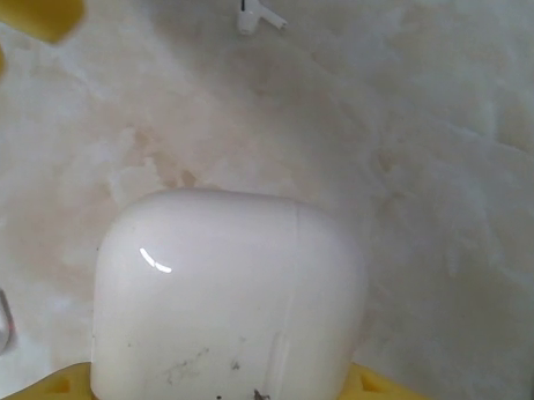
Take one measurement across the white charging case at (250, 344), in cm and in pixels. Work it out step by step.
True span ≈ 4.0 cm
Edge pixels: (95, 338), (353, 348)
Span in the image = √((353 - 95)² + (348 - 338)²) = 258 px
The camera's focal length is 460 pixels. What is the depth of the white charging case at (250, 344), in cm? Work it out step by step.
Depth = focal length · true span / span in the image = 460 · 4.0 / 258 = 7.1 cm
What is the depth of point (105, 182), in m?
0.258
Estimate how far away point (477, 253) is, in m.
0.258
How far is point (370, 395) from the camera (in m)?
0.077
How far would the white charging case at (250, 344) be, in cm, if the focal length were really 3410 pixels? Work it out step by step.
Depth = focal length · true span / span in the image = 3410 · 4.0 / 258 = 52.9 cm
